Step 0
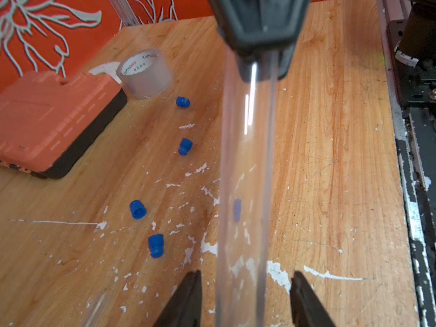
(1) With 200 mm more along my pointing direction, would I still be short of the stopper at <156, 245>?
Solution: no
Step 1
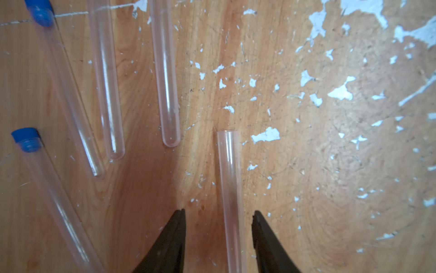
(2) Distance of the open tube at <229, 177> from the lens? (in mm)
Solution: 120 mm
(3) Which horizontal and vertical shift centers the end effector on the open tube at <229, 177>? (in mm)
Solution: 7 mm right / 5 mm up
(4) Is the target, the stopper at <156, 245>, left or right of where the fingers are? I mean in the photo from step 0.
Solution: left
